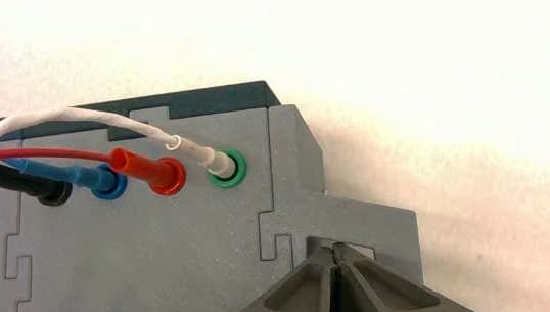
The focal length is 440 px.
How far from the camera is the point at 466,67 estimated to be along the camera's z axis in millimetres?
226

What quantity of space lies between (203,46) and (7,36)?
0.460 feet

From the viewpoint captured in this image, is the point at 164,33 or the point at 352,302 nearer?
the point at 352,302

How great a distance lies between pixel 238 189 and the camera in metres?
0.162

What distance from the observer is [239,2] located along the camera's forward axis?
0.876ft

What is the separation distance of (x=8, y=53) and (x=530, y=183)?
0.327 meters

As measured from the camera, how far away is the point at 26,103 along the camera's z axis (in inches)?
11.48

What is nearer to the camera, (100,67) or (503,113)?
(503,113)

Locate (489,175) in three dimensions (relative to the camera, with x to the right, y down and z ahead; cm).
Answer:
(10.9, 1.0, 21.3)

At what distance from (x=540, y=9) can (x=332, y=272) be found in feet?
0.650

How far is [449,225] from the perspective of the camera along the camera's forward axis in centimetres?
21.3

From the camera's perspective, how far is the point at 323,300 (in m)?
0.092

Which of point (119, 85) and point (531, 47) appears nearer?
point (531, 47)

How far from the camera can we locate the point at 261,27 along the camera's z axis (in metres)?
0.261

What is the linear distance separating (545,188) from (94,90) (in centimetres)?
26.3

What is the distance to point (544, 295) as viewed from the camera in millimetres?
196

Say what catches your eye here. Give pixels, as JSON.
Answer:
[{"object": "grey handle", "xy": [369, 225]}]

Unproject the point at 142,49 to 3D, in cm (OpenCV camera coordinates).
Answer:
(-8.1, -6.5, 27.8)
